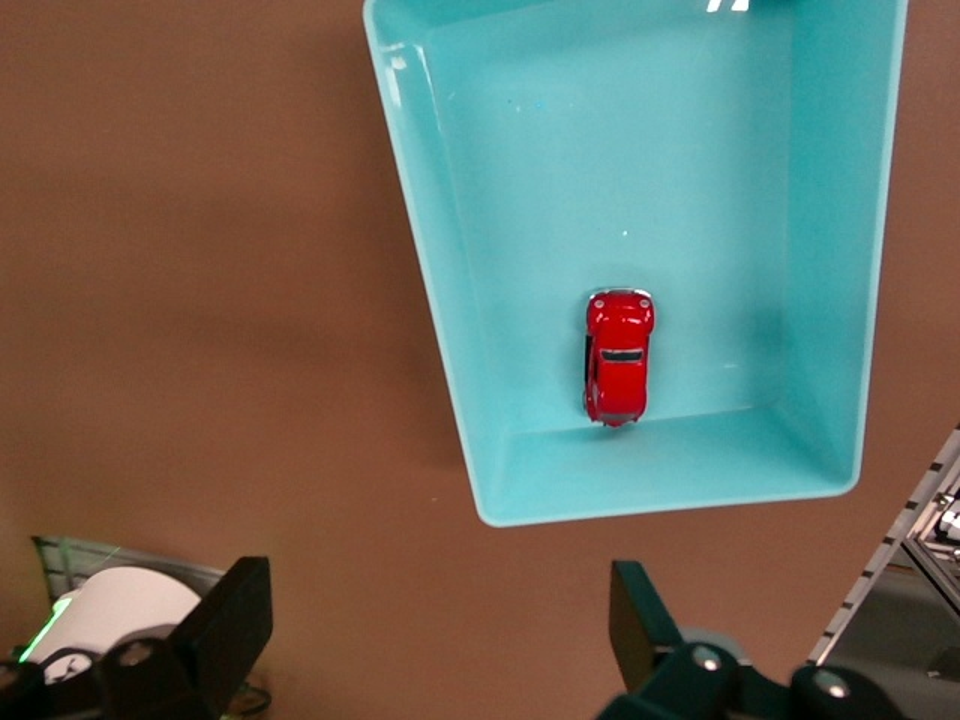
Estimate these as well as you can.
What's the real length of the red beetle toy, longest dimension, in cm? Roughly is fine.
10 cm

Give the 3D distance separating the blue box at x=687, y=150 and the red beetle toy at x=618, y=314. In cm, please. Roughly is fine.
11 cm

How far should the jaws open to grab the red beetle toy, in cm? Roughly is fine.
4 cm

